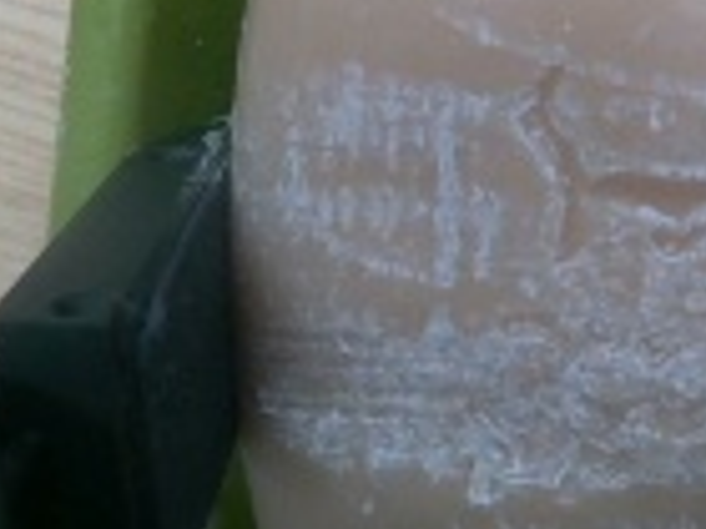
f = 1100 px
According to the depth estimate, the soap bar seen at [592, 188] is 7.0 centimetres from the camera.
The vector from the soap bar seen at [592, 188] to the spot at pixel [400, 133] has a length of 1.3 centimetres.
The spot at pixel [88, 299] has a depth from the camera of 6.9 centimetres.
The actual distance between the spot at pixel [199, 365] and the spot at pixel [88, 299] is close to 1.3 centimetres.
